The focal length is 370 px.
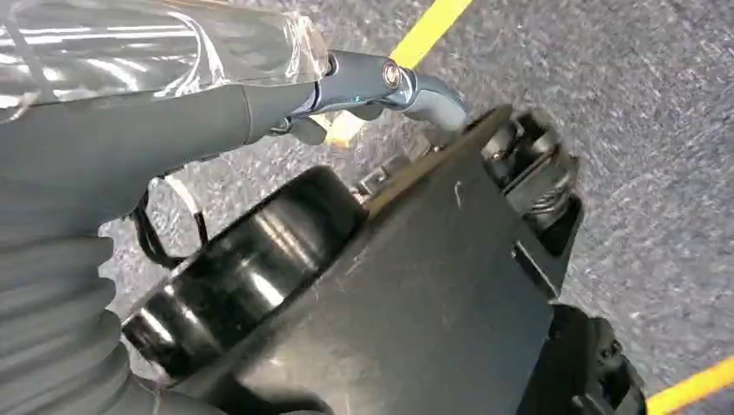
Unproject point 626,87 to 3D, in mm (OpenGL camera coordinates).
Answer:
(150, 76, -221)

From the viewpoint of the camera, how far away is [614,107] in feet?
0.742

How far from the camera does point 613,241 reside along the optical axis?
0.254 metres

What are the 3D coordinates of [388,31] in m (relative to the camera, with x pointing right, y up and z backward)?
(0.008, 0.117, -0.238)

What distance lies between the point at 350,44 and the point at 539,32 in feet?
0.383

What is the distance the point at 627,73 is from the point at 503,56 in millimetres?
73

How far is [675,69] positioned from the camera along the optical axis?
213 mm

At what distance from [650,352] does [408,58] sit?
0.913ft

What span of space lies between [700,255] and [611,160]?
0.301 ft

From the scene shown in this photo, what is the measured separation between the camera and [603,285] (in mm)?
265

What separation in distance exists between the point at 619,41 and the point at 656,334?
0.680 feet

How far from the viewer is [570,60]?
0.222m

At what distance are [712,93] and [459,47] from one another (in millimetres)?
148

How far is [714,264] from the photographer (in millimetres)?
248

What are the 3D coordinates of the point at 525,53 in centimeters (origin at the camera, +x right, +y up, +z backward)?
(9.1, 9.8, -22.6)

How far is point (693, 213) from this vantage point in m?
0.238

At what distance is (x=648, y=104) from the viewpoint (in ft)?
0.728

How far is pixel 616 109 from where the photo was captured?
0.742 ft
